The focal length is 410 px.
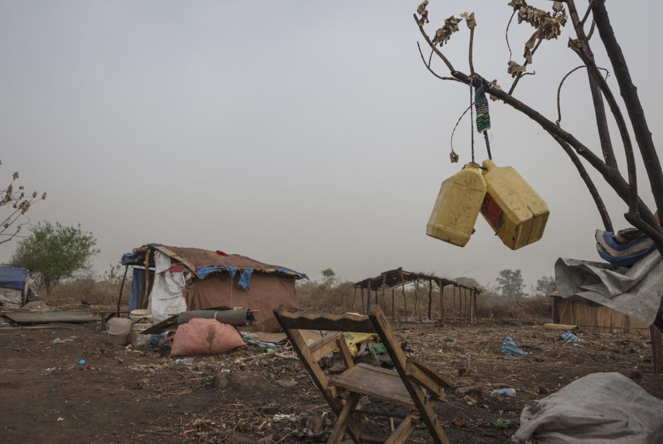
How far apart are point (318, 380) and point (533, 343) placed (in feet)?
30.4

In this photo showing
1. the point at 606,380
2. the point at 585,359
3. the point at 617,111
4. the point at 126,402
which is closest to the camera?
the point at 617,111

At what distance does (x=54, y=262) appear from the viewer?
2495cm

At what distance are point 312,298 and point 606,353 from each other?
16507 millimetres

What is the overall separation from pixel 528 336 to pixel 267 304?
7.80 m

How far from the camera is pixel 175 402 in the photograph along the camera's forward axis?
4.69 m

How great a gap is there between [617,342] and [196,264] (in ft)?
37.4

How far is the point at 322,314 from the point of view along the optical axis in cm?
207

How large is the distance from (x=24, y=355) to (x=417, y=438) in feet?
25.4

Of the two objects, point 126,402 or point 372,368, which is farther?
point 126,402

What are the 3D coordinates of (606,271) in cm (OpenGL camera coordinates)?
(167, -30, -246)

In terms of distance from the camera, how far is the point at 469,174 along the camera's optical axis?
194cm

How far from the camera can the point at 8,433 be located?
3.58 m

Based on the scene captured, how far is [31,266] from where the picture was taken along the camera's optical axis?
25719mm

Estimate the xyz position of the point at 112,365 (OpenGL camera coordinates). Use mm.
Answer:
(-3679, -2410, -6805)

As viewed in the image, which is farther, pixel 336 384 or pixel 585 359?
pixel 585 359

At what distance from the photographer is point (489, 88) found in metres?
2.20

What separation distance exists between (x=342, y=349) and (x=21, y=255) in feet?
101

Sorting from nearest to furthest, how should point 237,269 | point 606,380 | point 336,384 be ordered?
point 336,384
point 606,380
point 237,269

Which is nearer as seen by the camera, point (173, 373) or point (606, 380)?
point (606, 380)

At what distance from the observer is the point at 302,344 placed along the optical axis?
2.39 meters

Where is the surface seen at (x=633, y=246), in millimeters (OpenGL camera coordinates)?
(1903, -152, -2555)

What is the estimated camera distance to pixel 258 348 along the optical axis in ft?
28.2
